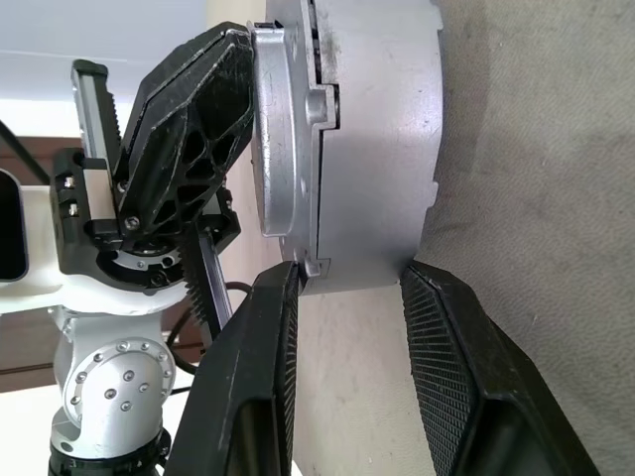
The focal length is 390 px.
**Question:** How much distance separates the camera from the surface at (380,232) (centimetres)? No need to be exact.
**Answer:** around 9 cm

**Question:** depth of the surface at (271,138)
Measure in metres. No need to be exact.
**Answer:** around 0.09 m

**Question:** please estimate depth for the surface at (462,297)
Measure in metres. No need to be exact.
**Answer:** around 0.07 m

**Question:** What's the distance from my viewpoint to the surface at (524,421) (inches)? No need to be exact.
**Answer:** around 2 in

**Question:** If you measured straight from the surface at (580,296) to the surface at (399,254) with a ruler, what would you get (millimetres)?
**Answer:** around 36 mm

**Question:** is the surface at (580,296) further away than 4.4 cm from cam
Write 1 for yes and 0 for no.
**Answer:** 1

